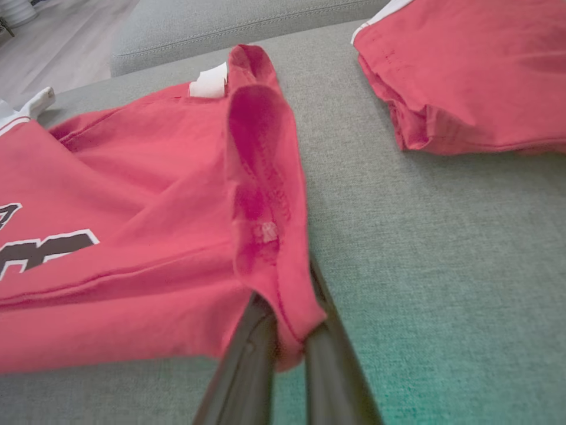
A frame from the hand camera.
farther of pixel (3, 362) and pixel (559, 174) - pixel (559, 174)
depth at pixel (86, 50) - 64.0 inches
pixel (534, 264) camera distance - 4.7 inches
